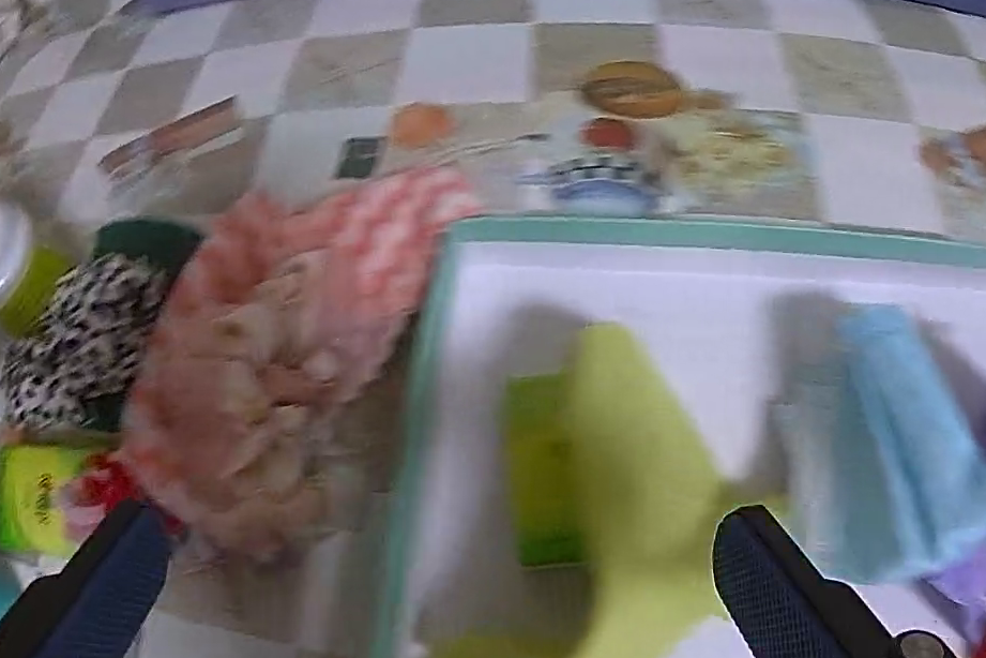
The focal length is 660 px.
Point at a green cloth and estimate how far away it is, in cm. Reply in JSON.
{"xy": [646, 483], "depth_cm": 17.5}
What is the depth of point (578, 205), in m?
0.27
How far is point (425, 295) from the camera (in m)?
0.24
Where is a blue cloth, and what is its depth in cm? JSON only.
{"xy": [895, 488], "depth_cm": 15.4}
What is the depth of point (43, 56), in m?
0.43
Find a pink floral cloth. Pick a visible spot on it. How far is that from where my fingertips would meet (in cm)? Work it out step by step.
Where the fingertips would meet: pixel (439, 493), depth: about 12.9 cm
Pink floral cloth: pixel (289, 309), depth: about 22.0 cm
Ahead = object depth - fingertip depth = 22.0 - 12.9 = 9.1 cm
Right of the fingertips: about -5.0 cm
Down from the fingertips: about -3.8 cm
Distance = sqrt(ahead^2 + right^2 + down^2) = sqrt(9.1^2 + (-5.0)^2 + (-3.8)^2) = 11.1 cm
